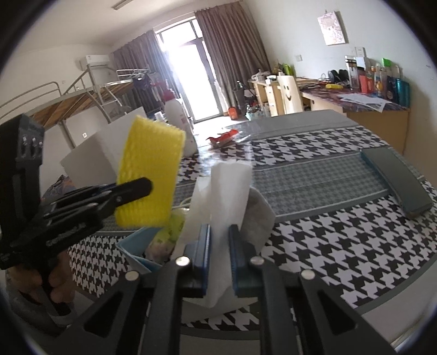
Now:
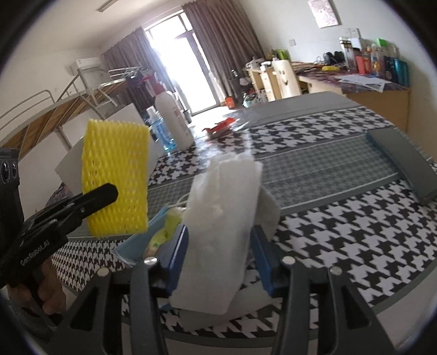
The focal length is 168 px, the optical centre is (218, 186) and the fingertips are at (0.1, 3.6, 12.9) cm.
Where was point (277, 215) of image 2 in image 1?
[272, 222]
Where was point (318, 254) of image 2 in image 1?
[307, 258]
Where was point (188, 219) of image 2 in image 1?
[190, 219]
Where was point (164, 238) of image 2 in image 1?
[167, 235]
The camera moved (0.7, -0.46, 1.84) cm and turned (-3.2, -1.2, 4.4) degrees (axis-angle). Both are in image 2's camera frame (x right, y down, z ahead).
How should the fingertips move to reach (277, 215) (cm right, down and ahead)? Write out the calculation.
In image 1: (272, 222)
Lens distortion: small
Without the rotation = (272, 222) rotated by (3.2, 1.2, -4.4) degrees = (278, 208)
Disparity in y = 208 - 215 = -7 px, too small to triangulate
Depth ~ 15.3 cm
Right of the camera ~ 5.6 cm
Down from the camera ~ 2.8 cm
From the fingertips = (right, down, depth) - fingertips = (5.6, 2.8, 15.3) - (0.1, 3.6, 12.9) = (5.5, -0.8, 2.4) cm
Would the fingertips close on that exact spot? no
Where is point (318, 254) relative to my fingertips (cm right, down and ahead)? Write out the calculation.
In image 1: (307, 258)
Lens distortion: too large to triangulate
Depth ~ 12.0 cm
Right of the camera ~ 8.8 cm
Down from the camera ~ 6.0 cm
From the fingertips = (right, down, depth) - fingertips = (8.8, 6.0, 12.0) - (0.1, 3.6, 12.9) = (8.7, 2.4, -0.9) cm
Would the fingertips close on that exact spot? no
